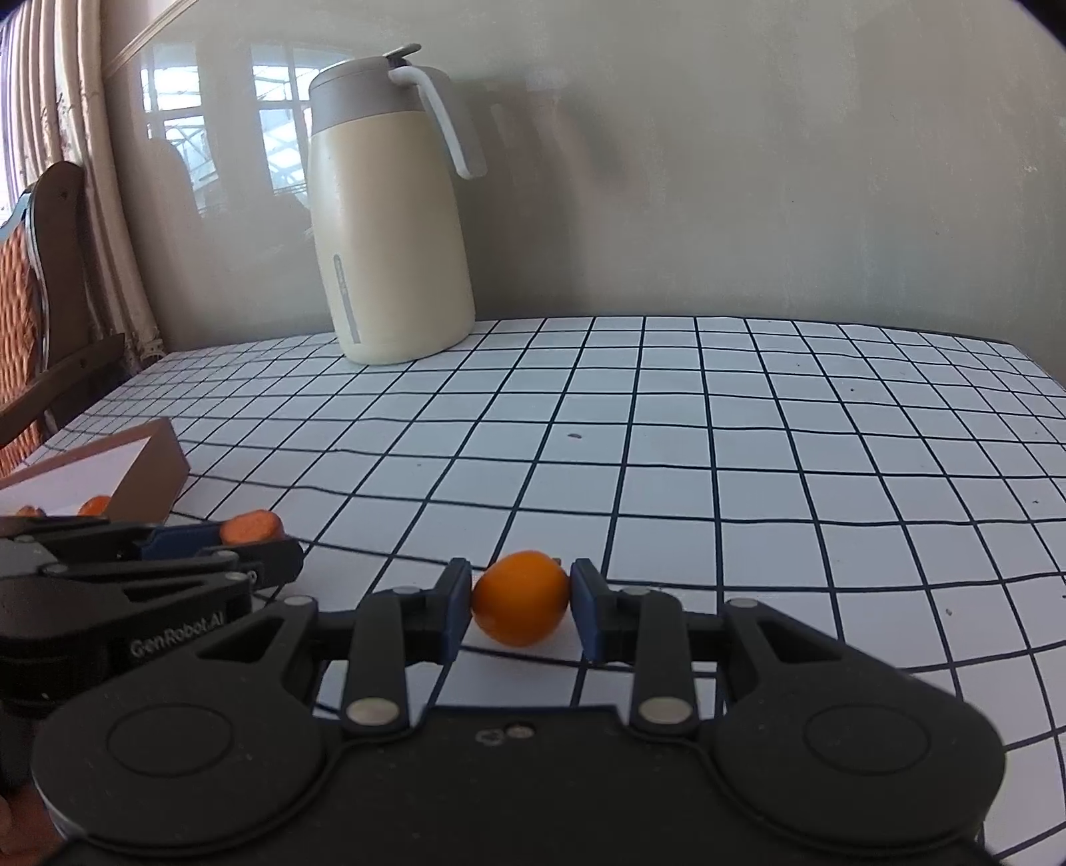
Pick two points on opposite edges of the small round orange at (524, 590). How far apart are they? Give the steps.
Actual size ≈ 3.0 cm
Endpoints: (496, 642), (545, 554)
Apparent size = √((545 - 496)² + (642 - 554)²) = 101 px
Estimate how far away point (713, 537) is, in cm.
20.3
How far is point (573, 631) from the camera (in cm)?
17.4
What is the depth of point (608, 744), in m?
0.05
